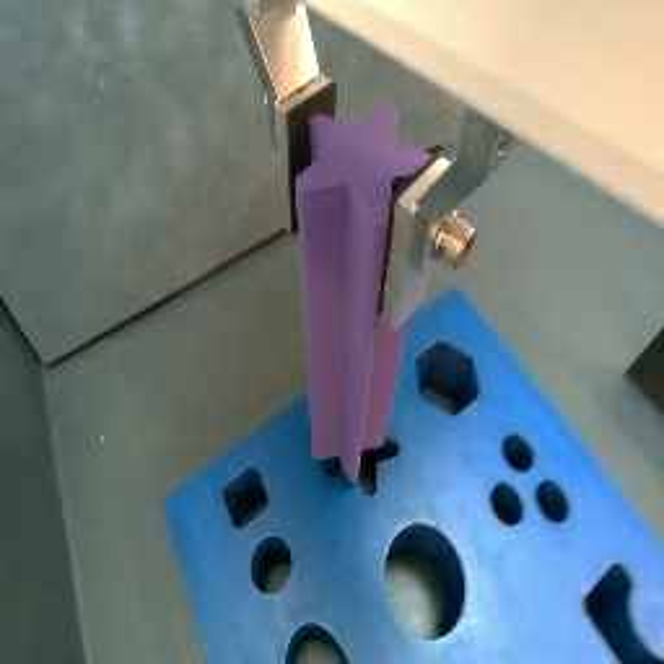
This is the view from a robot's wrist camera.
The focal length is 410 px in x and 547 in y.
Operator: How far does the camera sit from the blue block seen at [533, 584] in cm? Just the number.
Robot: 20.7
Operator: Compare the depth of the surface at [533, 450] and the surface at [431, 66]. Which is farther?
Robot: surface at [533, 450]
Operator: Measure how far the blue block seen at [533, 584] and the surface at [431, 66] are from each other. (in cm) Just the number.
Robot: 20.7
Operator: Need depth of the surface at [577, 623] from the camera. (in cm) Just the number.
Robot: 19.9
